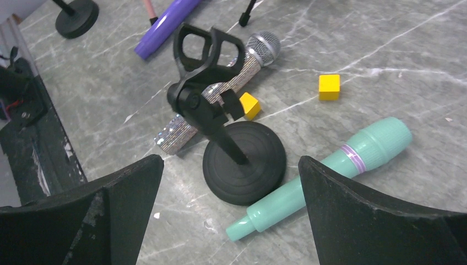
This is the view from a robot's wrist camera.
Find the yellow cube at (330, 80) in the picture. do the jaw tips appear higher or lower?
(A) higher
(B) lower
B
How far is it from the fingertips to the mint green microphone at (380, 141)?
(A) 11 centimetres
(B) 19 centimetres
B
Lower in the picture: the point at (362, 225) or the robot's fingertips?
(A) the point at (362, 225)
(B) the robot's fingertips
A
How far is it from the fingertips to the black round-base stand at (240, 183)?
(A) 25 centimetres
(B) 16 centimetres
B
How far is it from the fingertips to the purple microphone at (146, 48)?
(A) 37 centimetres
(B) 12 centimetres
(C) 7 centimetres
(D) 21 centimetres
A
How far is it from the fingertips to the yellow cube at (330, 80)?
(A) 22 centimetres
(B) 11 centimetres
A
